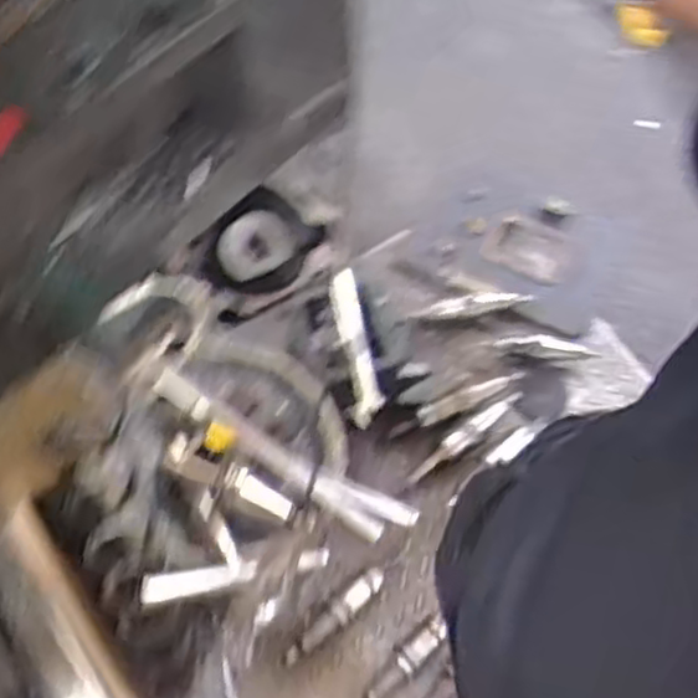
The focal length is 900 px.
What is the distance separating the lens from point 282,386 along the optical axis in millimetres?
1181

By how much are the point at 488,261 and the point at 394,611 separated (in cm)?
62.9

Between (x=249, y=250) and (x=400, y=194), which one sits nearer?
(x=249, y=250)

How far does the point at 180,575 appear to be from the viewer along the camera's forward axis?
1008 millimetres

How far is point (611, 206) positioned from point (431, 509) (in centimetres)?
101.3

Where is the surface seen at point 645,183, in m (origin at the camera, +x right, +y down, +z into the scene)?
(0.682, -0.380, 2.070)

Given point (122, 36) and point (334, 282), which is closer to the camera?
point (122, 36)

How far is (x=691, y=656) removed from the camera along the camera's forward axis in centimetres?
43.0

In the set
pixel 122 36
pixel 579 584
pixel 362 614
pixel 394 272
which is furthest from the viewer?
pixel 394 272

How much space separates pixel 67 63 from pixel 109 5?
0.04m

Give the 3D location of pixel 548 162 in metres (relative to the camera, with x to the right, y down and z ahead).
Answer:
(0.467, -0.436, 2.110)

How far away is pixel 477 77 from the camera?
201.6cm

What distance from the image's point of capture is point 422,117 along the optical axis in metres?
2.02

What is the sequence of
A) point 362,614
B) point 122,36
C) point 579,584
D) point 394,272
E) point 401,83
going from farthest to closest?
point 401,83
point 394,272
point 362,614
point 122,36
point 579,584

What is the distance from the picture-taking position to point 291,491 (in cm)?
109.1

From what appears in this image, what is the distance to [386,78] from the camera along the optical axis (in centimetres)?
195.6

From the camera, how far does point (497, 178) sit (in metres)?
2.10

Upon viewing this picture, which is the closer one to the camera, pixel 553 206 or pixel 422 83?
pixel 553 206

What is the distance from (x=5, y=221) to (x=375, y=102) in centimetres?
136.7

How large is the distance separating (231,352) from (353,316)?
0.24m

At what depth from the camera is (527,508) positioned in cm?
50.9

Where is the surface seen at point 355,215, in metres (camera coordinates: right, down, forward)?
(0.017, -0.298, 2.027)

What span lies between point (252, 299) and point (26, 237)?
2.698 feet
